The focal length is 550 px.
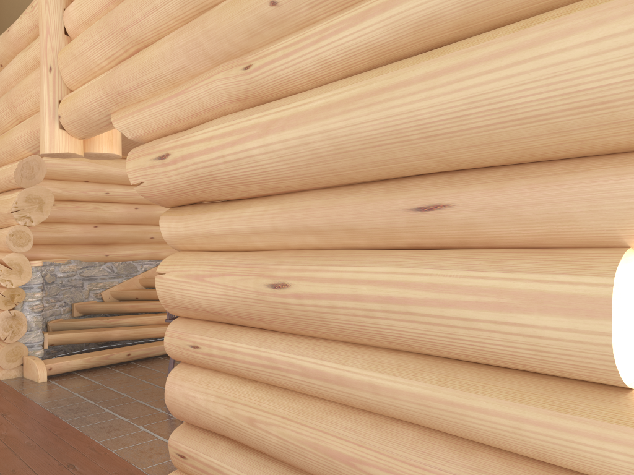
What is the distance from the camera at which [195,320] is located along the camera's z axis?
3663mm

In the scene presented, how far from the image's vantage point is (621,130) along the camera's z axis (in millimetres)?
1708

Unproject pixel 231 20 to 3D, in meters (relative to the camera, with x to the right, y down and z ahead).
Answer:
(-0.49, -1.24, 3.14)

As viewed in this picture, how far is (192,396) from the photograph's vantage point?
3.42 m

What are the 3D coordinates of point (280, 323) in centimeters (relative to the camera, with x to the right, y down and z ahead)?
(-19, 45, 288)

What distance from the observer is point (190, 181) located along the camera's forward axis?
11.3 ft

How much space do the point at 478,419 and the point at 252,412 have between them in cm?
138

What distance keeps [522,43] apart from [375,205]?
0.92 meters

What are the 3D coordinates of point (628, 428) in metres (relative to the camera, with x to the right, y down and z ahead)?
(0.94, 0.58, 1.65)

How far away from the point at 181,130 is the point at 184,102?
30cm

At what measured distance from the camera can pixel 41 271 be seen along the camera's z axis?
320 inches

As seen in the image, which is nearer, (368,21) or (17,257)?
(368,21)

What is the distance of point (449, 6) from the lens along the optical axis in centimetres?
213

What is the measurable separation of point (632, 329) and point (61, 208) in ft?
28.2

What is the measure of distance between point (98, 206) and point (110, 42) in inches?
202

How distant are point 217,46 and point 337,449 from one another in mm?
2369

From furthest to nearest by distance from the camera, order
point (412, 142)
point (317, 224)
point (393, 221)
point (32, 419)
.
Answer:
point (32, 419), point (317, 224), point (393, 221), point (412, 142)

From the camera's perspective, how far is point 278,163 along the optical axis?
9.18ft

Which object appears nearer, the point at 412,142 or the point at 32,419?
the point at 412,142

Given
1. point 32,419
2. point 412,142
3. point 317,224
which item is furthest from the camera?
point 32,419

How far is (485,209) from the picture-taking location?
81.2 inches

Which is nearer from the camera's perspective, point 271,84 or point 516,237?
point 516,237

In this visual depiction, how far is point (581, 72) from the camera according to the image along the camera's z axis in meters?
1.69
